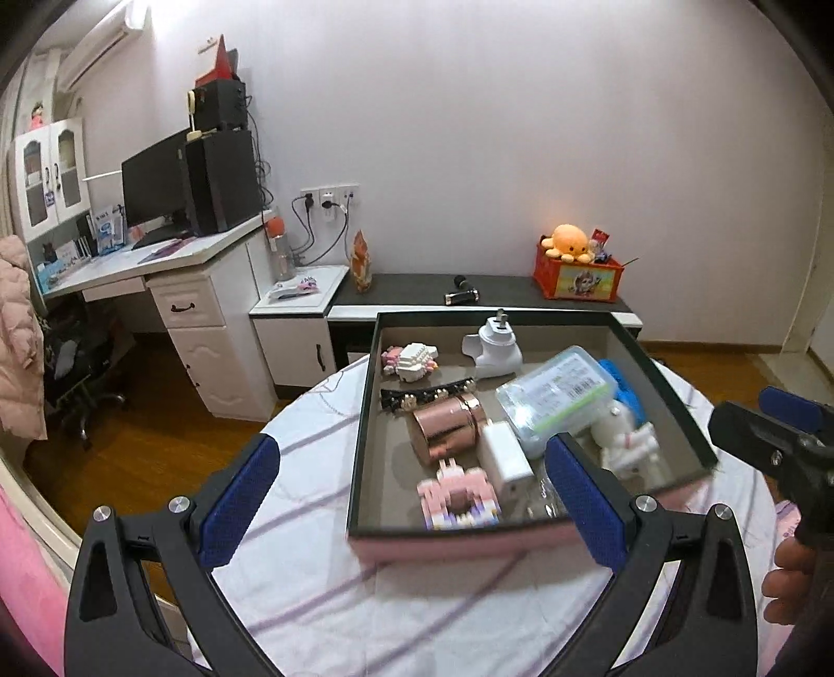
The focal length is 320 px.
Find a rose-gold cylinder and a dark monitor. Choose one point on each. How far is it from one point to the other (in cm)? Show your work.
Rose-gold cylinder: at (444, 428), depth ≈ 23.3 cm
Dark monitor: at (160, 200), depth ≈ 99.9 cm
Difference in the image plane ≈ 132.3 cm
Depth difference = 99.9 − 23.3 = 76.6 cm
Straight-line distance = √(difference in the image plane² + depth difference²) = √(132.3² + 76.6²) = 152.9 cm
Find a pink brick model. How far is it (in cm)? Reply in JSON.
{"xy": [458, 499], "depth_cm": 19.7}
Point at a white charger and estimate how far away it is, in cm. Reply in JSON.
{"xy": [508, 468], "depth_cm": 19.8}
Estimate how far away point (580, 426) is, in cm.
22.3
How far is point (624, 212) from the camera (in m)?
1.106
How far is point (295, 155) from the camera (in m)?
1.085
